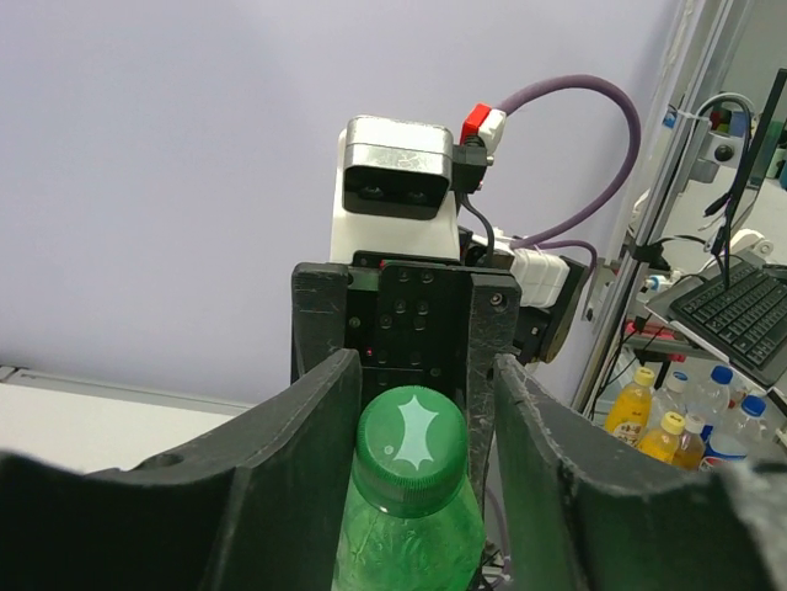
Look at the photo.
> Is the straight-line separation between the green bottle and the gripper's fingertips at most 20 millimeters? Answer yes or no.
No.
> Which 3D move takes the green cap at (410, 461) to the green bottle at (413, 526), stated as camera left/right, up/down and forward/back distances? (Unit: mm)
right by 0 / down by 21 / forward by 12
